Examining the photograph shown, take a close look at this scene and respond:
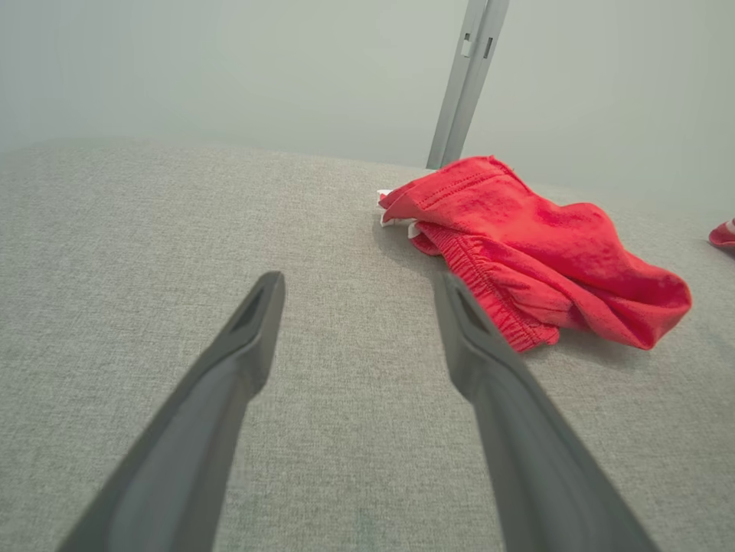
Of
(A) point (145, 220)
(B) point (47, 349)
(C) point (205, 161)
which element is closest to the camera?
(B) point (47, 349)

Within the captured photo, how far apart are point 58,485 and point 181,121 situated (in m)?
0.711

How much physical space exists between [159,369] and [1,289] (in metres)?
0.125

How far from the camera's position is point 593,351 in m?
0.247

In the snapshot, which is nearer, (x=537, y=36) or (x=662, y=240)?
(x=662, y=240)

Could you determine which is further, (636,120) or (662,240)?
(636,120)

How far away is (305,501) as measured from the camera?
0.532 feet

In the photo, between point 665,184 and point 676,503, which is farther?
point 665,184

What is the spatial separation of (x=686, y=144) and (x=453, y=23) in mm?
598

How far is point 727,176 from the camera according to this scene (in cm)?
87.0

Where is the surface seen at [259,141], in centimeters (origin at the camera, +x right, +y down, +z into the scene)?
(-21.7, -27.2, 72.9)

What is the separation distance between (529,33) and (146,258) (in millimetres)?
742

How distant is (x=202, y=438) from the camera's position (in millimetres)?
63

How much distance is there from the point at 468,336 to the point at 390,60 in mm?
709

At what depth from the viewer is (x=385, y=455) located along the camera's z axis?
0.591ft

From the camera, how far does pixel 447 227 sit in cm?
25.5

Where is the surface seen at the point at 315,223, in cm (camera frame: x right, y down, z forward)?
(-4.4, -4.4, 30.7)

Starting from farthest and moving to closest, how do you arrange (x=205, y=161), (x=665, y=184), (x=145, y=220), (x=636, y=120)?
(x=665, y=184) > (x=636, y=120) > (x=205, y=161) > (x=145, y=220)

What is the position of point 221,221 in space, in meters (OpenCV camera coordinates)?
(-0.117, -0.044, 0.291)

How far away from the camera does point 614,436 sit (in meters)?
0.207

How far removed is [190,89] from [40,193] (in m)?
0.461

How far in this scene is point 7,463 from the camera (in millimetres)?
148

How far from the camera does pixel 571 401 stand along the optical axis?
0.714ft
